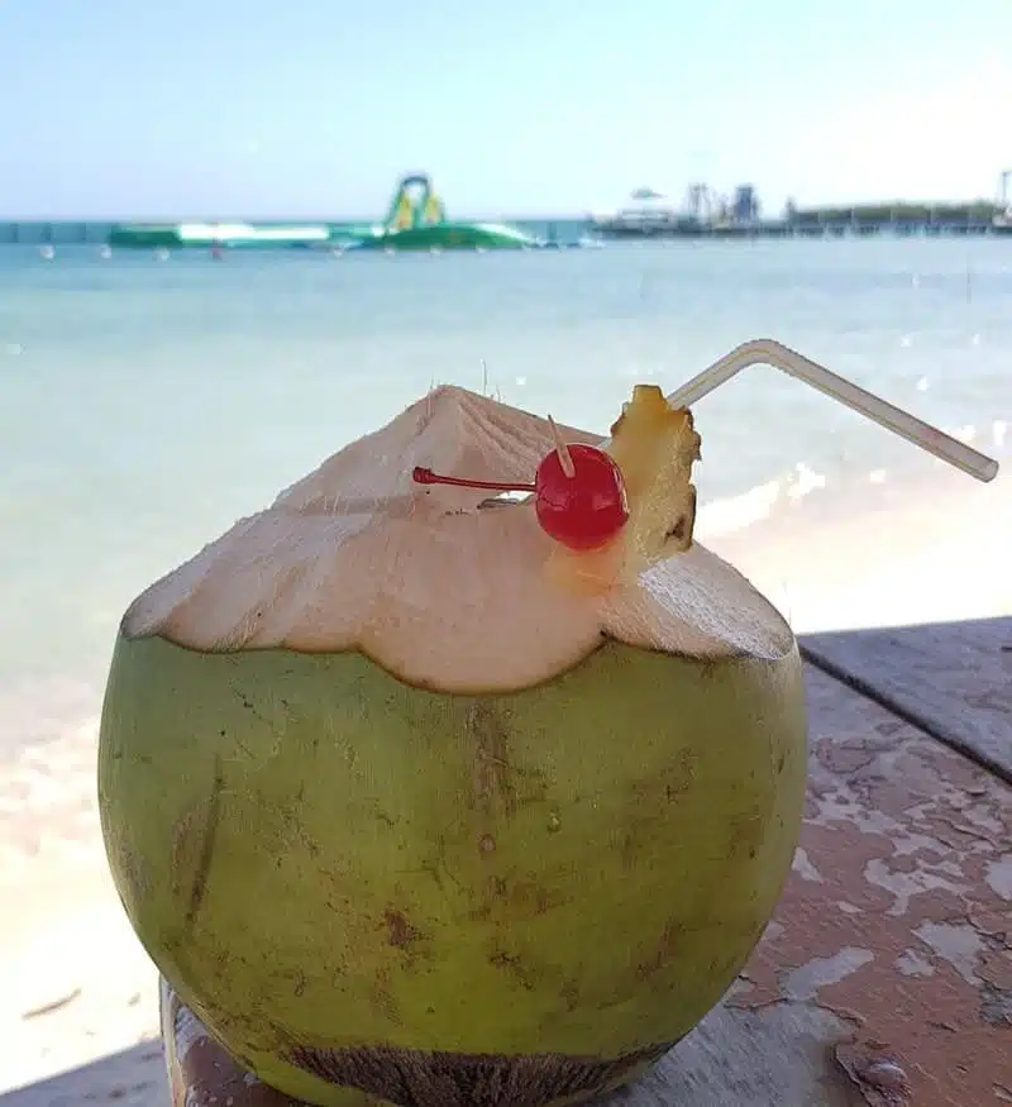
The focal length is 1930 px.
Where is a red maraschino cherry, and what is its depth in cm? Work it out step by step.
Pixel: (564, 494)
Edges: (418, 468), (628, 506)
Size in pixels = sqrt((628 - 418)^2 + (506 - 468)^2) = 213 px
Actual size ≈ 4.9 cm
Distance = focal length * actual size / size in pixels = 1930 * 4.9 / 213 = 44.4 cm
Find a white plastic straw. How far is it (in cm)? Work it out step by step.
Pixel: (843, 396)
Edges: (716, 361), (997, 462)
Size in pixels = sqrt((997 - 716)^2 + (462 - 361)^2) = 299 px
Actual size ≈ 7.1 cm
Distance = focal length * actual size / size in pixels = 1930 * 7.1 / 299 = 45.8 cm
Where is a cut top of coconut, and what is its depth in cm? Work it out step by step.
Pixel: (450, 564)
Edges: (152, 585), (779, 615)
Size in pixels = sqrt((779 - 152)^2 + (615 - 585)^2) = 628 px
Actual size ≈ 14.9 cm
Distance = focal length * actual size / size in pixels = 1930 * 14.9 / 628 = 45.8 cm
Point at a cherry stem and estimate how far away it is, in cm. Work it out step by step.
Pixel: (462, 483)
Edges: (411, 475), (536, 490)
Size in pixels = sqrt((536 - 411)^2 + (490 - 475)^2) = 126 px
Actual size ≈ 3.0 cm
Distance = focal length * actual size / size in pixels = 1930 * 3.0 / 126 = 46.0 cm
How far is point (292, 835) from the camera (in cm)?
43.2
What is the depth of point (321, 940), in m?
0.44
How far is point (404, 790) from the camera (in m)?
0.43
